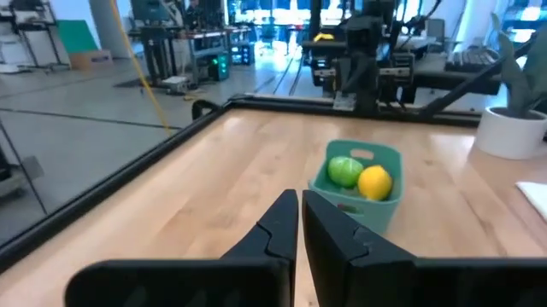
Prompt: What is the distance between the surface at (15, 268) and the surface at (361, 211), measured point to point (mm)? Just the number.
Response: 363

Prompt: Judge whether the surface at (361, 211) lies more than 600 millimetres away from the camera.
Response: no

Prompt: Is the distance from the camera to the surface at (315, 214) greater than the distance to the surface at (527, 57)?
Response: no

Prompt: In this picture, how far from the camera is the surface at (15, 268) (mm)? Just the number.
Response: 280

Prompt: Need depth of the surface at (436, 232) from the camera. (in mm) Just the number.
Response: 330

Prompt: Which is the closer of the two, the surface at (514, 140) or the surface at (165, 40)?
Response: surface at (514, 140)

